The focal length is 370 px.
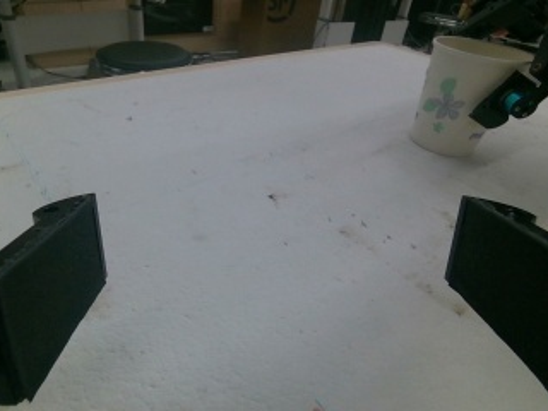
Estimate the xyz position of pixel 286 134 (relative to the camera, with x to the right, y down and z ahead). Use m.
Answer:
(0.010, -0.061, 0.319)

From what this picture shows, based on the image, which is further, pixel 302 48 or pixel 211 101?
pixel 302 48

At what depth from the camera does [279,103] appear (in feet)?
1.238

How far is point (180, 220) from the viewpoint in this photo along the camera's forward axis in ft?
0.684

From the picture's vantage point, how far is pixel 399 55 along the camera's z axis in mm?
626

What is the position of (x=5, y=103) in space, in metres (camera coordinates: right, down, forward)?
(-0.232, -0.089, 0.301)

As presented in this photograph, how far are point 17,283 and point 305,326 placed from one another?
0.125 metres

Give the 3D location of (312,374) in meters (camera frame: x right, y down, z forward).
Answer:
(0.015, 0.066, 0.147)

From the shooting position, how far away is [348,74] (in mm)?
491

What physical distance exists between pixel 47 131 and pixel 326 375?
0.263 meters

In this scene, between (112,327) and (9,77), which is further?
(9,77)

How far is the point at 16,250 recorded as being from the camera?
0.063 meters

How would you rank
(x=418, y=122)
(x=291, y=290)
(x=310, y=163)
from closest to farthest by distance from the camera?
1. (x=291, y=290)
2. (x=310, y=163)
3. (x=418, y=122)

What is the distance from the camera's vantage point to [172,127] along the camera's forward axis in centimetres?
30.2

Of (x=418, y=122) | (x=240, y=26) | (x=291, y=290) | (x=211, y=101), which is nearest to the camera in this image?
(x=291, y=290)

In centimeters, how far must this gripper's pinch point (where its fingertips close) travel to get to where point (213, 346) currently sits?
6.5

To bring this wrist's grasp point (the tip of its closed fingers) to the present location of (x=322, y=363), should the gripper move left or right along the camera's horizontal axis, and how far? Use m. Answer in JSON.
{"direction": "right", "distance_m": 0.020}

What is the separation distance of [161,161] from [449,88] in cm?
22.4

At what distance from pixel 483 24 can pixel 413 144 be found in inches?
4.39

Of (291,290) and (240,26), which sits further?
(240,26)

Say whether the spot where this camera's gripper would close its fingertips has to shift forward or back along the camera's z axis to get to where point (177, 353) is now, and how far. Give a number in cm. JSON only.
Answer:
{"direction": "forward", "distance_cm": 3.0}

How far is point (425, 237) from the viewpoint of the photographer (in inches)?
8.99

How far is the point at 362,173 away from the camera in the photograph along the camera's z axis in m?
0.281

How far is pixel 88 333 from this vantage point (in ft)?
0.471

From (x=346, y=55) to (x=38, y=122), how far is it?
0.450m

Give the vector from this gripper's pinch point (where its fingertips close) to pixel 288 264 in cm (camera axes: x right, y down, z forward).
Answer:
(0.7, 2.3, 7.9)

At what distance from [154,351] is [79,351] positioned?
0.094 ft
